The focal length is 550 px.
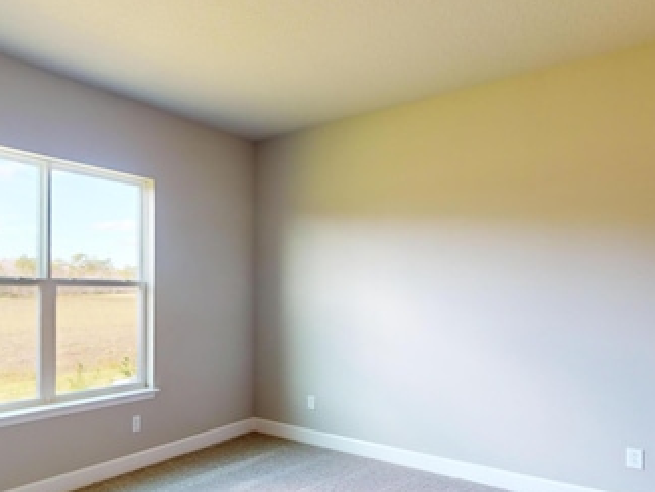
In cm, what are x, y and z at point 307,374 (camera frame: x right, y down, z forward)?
(-21, 114, 484)

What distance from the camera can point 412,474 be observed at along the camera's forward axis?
4.08 metres

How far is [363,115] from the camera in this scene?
15.5 feet

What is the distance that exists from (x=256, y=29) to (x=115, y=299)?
6.91 feet

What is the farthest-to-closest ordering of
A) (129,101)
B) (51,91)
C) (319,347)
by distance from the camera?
(319,347)
(129,101)
(51,91)

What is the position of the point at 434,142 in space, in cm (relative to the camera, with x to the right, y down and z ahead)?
(74, -76, 441)

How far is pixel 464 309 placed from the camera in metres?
4.19

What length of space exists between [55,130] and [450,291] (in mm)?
2995

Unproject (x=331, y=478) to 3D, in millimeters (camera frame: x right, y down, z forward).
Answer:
(7, 1662, 3871)

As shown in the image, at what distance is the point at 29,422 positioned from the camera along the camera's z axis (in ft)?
9.98

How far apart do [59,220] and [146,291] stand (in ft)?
3.05

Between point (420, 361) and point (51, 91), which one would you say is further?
point (420, 361)

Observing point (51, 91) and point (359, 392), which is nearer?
point (51, 91)

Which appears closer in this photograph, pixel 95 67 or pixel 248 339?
pixel 95 67

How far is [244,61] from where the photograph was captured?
138 inches

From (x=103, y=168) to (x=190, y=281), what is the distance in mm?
1199

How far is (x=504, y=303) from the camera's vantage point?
4064 millimetres

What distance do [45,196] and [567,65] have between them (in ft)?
11.4

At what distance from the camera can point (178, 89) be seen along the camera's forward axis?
12.7 feet

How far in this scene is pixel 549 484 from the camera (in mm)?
3805

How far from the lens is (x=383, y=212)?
15.0ft

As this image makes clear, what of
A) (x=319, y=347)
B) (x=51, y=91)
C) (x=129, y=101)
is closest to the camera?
(x=51, y=91)

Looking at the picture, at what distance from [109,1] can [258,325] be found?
3196 mm
